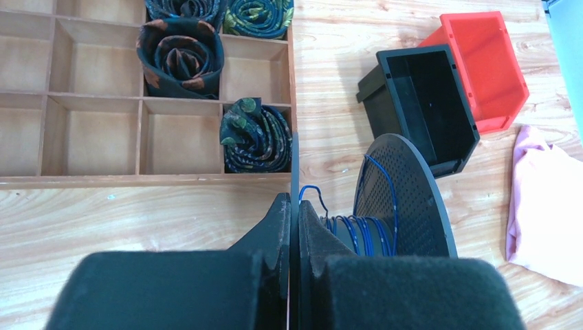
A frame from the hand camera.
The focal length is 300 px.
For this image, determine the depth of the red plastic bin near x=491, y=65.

48.0 centimetres.

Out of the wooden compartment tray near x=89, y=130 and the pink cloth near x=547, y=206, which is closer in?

The wooden compartment tray.

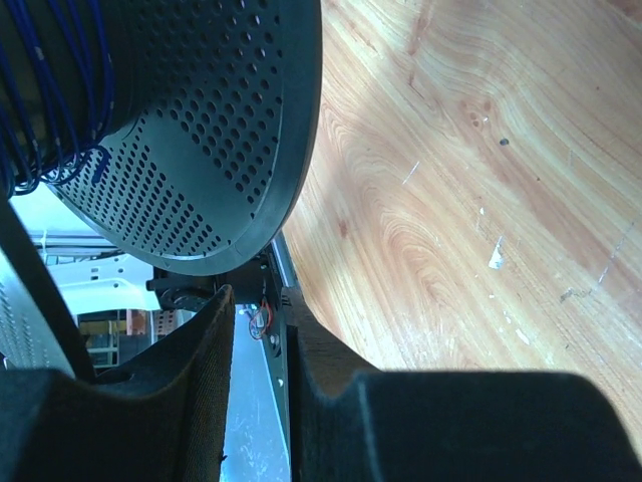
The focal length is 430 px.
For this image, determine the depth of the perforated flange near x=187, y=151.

12.7 centimetres.

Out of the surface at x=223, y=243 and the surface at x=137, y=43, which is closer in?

The surface at x=137, y=43.

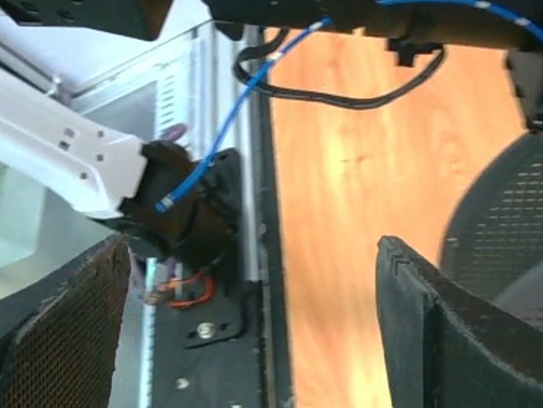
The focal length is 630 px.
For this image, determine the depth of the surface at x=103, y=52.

83.3 centimetres.

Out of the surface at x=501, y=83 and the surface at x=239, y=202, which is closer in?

The surface at x=501, y=83.

